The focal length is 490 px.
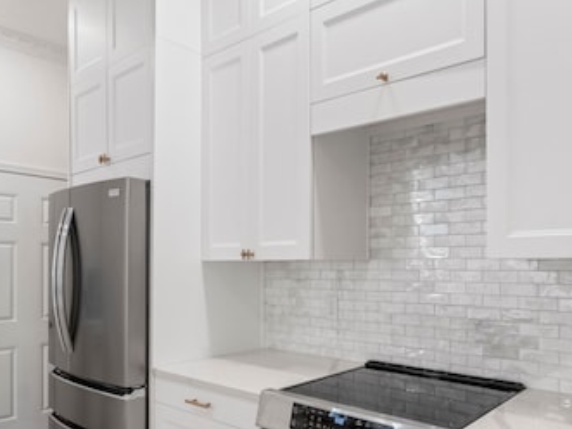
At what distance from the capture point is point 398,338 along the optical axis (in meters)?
2.08

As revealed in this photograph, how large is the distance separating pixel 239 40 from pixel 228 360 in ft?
4.89

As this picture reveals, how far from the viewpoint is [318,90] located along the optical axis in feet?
6.56

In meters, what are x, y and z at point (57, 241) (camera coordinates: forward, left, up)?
(2.70, 1.08, -0.15)

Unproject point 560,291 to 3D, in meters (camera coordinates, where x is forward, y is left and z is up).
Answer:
(1.56, -0.98, -0.27)

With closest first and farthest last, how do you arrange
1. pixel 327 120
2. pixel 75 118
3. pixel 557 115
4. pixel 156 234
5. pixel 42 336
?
pixel 557 115 < pixel 327 120 < pixel 156 234 < pixel 75 118 < pixel 42 336

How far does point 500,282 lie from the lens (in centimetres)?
174

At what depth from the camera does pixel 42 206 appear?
4.11 metres

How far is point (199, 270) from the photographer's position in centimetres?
255

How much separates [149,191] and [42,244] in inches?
80.2

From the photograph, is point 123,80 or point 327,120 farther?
point 123,80

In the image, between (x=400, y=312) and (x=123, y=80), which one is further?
(x=123, y=80)

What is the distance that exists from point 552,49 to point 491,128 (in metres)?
0.27

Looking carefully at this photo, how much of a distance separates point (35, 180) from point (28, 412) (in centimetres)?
169

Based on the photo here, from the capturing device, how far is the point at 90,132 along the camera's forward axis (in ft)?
9.67

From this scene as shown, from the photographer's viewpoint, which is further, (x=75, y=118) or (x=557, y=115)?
(x=75, y=118)

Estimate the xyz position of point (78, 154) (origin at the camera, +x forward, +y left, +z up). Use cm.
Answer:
(304, 108, 30)

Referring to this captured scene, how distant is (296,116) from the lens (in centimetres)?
209

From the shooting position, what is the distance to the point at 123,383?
229 cm

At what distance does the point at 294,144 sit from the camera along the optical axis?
6.86 ft

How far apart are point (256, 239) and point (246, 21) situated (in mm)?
975

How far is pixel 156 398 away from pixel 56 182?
7.93 ft

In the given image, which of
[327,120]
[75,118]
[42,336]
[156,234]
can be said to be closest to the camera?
[327,120]
